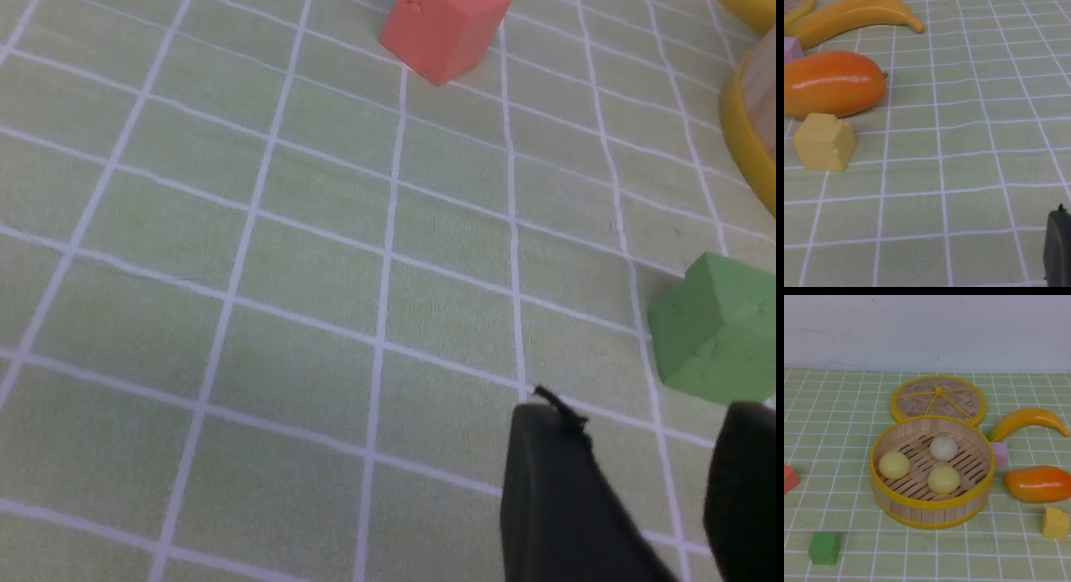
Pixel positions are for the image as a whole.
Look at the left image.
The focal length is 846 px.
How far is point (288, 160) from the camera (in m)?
0.300
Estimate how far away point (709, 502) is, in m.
0.112
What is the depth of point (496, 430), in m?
0.251
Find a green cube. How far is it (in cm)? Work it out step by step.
Location: (732, 328)
Edge pixels: (710, 401), (754, 267)
Apparent span = √((754 - 710)² + (401 - 267)²) = 141 px
Real span ≈ 4.8 cm
Distance from the camera = focal length · real span / apparent span = 846 · 4.8 / 141 = 28.8 cm
